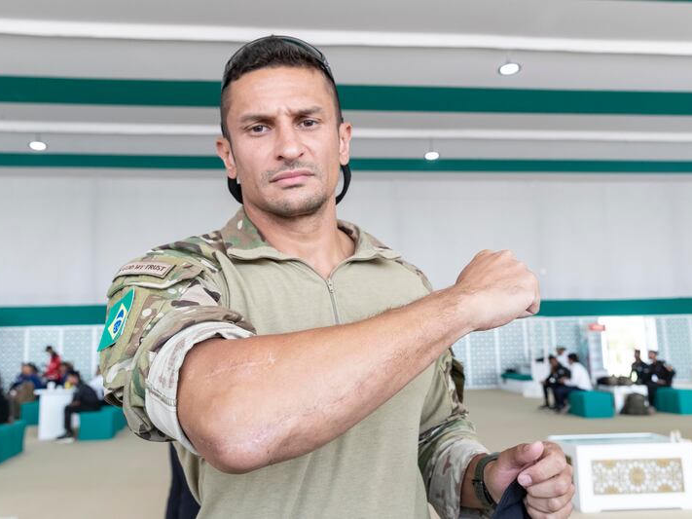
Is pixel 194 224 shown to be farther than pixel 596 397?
Yes

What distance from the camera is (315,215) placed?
117cm

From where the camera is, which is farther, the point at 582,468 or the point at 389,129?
the point at 389,129

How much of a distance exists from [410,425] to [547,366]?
1314cm

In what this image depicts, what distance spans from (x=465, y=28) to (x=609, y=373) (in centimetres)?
1115

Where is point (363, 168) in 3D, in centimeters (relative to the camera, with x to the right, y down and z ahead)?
(40, -210, 1208)

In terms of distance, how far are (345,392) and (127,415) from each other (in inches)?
13.2

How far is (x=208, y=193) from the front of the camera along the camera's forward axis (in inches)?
516

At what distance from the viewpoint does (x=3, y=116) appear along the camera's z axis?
28.1 feet

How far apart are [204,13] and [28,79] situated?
299cm

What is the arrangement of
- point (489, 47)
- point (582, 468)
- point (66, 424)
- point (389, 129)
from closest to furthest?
1. point (582, 468)
2. point (489, 47)
3. point (66, 424)
4. point (389, 129)

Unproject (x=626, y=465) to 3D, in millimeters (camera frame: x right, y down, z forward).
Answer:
(2306, 1700, 4363)

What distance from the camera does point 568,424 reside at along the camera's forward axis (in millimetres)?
8293

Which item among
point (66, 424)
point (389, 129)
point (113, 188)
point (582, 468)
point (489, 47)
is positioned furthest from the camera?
point (113, 188)

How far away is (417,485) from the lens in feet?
3.68

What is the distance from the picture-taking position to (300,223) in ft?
3.84

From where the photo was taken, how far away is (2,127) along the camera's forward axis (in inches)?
369

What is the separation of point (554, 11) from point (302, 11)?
2.95 meters

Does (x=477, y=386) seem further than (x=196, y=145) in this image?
Yes

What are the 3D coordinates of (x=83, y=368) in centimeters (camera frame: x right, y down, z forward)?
(-628, 261, 1226)

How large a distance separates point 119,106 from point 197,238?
810cm

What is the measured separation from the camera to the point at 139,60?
265 inches

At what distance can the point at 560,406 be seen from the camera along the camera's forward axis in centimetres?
976
